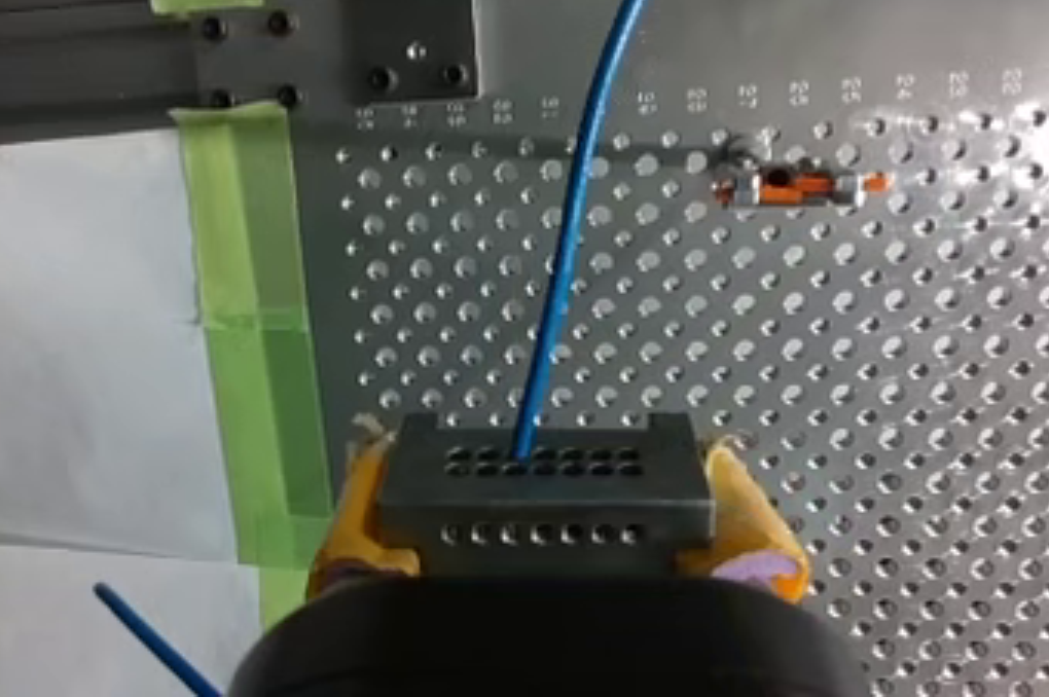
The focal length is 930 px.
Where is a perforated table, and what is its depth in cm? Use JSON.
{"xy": [951, 420], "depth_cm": 39.4}
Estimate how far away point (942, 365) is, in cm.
38.9
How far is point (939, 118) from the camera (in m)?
0.367
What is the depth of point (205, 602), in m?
0.466
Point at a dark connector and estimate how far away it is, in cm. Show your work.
Position in the image: (544, 479)
Opposite edges: (377, 494), (708, 494)
Size in pixels = 708 - 377 = 331 px
Physical size ~ 4.1 cm
Distance from the camera = focal length * physical size / size in pixels = 930 * 4.1 / 331 = 11.5 cm
